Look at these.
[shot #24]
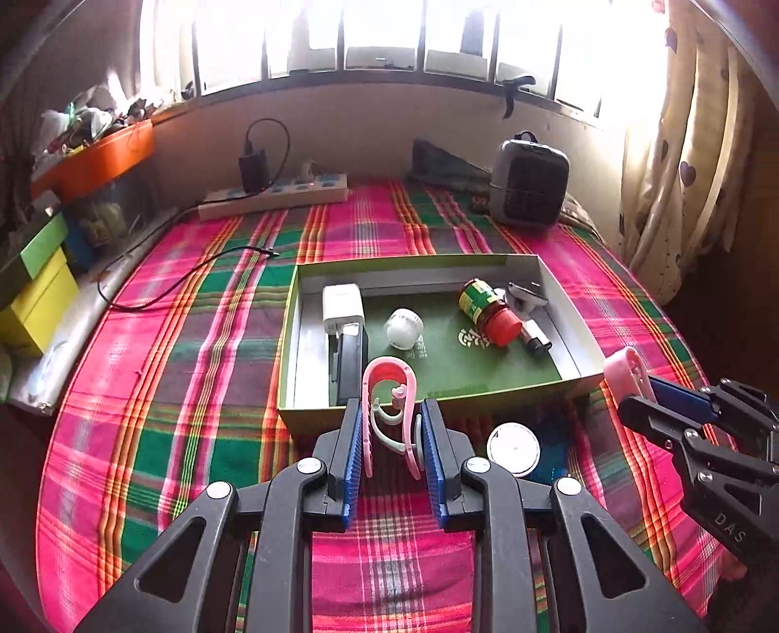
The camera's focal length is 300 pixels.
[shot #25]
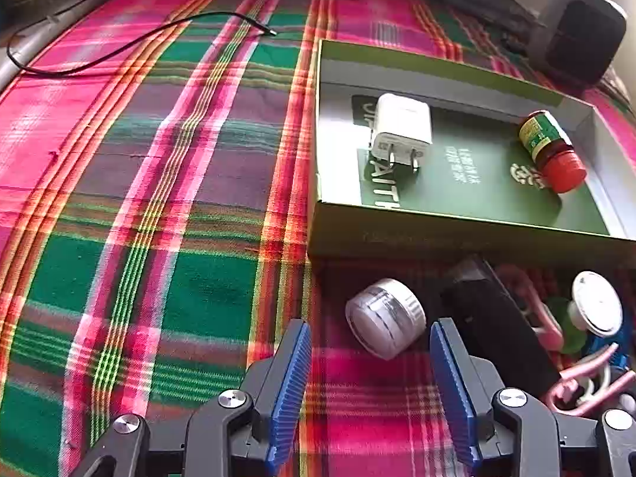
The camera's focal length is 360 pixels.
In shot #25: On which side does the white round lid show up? right
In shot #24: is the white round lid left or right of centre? right
